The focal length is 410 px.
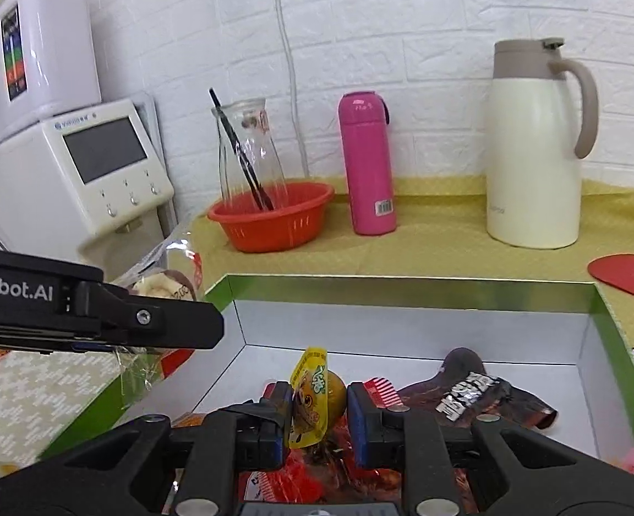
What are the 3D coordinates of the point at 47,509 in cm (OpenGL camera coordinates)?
(-4.2, -3.7, -4.4)

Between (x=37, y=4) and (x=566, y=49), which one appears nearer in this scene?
(x=566, y=49)

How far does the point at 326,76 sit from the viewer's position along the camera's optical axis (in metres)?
0.59

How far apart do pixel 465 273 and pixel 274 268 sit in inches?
8.90

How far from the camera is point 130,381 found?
0.22 m

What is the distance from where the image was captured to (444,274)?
0.43m

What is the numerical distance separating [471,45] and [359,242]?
1.082ft

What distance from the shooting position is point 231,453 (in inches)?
2.83

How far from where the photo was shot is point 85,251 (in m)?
0.62

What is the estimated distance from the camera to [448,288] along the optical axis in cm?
26.4

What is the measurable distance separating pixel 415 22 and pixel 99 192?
1.821 ft

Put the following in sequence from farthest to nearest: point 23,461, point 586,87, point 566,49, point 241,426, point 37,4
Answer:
point 37,4 > point 566,49 > point 586,87 > point 23,461 > point 241,426

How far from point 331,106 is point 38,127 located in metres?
0.48

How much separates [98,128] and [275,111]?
0.32 metres

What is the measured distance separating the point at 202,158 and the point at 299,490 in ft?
2.19

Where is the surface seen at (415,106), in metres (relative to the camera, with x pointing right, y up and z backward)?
(0.143, 0.224, -0.566)

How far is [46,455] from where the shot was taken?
15.3 cm

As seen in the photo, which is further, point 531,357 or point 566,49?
point 566,49

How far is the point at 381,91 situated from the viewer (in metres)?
0.57

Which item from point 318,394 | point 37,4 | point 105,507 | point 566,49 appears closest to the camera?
point 105,507

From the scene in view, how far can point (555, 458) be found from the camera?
0.07 metres

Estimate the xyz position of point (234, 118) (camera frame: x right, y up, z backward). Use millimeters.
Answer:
(-111, 189, -525)

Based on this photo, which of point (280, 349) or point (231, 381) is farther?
point (280, 349)
